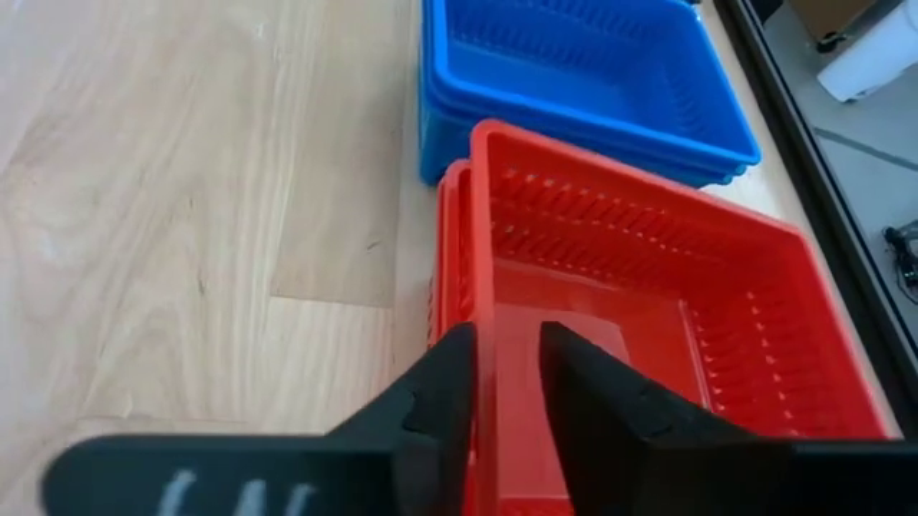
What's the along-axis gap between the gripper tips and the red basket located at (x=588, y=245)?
8.5 cm.
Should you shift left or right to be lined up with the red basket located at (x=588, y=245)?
Right.
